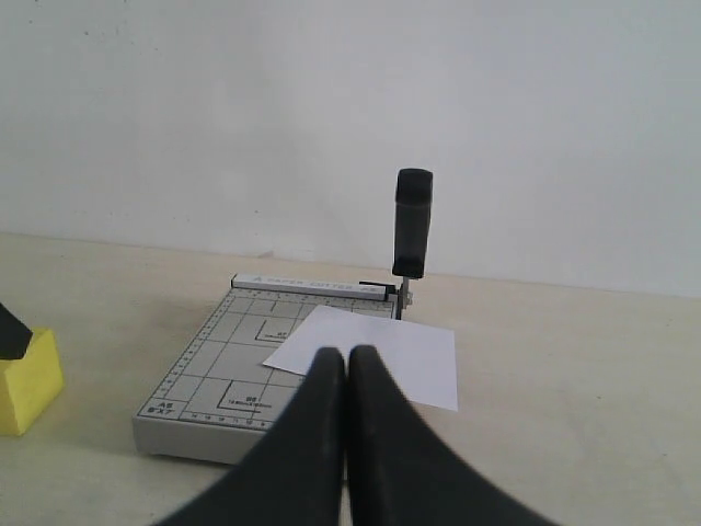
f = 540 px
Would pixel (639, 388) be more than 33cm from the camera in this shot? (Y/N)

Y

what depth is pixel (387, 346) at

47.7cm

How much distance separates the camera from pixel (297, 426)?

8.3cm

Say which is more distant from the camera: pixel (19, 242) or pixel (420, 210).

Pixel (19, 242)

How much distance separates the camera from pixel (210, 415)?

39.1cm

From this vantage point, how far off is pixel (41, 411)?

44.4cm

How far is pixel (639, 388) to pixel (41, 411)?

51.7cm

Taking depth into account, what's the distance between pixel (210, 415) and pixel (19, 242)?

54.4cm

